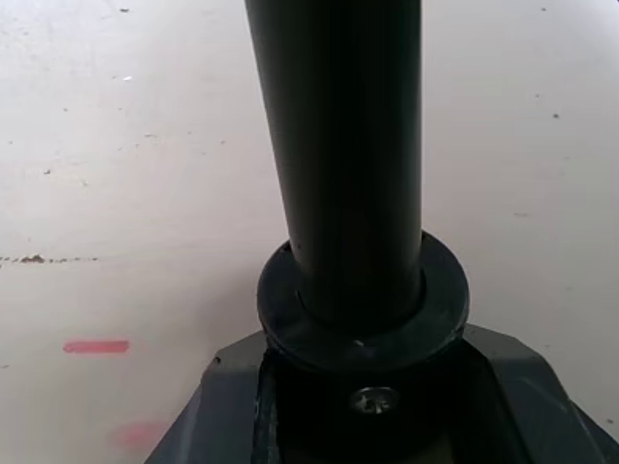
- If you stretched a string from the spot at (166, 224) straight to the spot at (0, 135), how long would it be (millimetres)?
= 55
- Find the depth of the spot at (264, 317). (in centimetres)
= 8.0
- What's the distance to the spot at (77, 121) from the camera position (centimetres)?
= 15.3
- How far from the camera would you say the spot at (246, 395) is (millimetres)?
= 73
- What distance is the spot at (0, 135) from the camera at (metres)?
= 0.149
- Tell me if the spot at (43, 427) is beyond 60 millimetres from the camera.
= Yep
